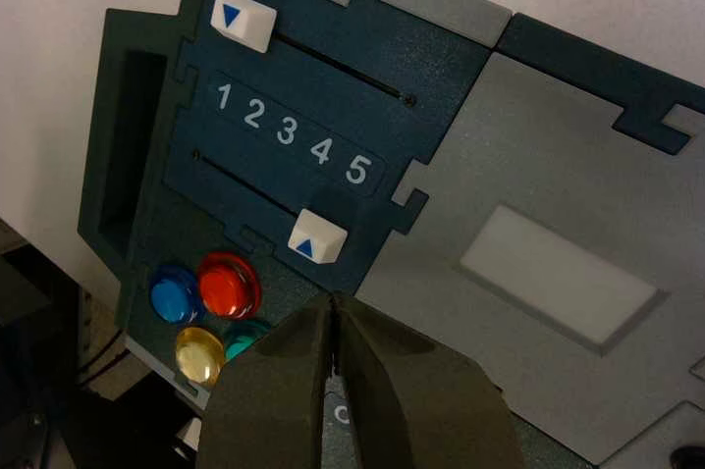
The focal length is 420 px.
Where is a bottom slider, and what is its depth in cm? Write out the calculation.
Pixel: (316, 236)
Edge pixels: (306, 258), (327, 219)
Apparent size = sqrt((327 - 306)**2 + (258 - 219)**2) = 44 px
Physical size ~ 1.6 cm
Depth = focal length * physical size / apparent size = 420 * 1.6 / 44 = 15.3 cm
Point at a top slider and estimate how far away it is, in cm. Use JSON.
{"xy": [243, 23], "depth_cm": 13.3}
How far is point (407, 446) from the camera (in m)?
0.069
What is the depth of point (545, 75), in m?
0.115
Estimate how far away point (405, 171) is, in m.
0.140
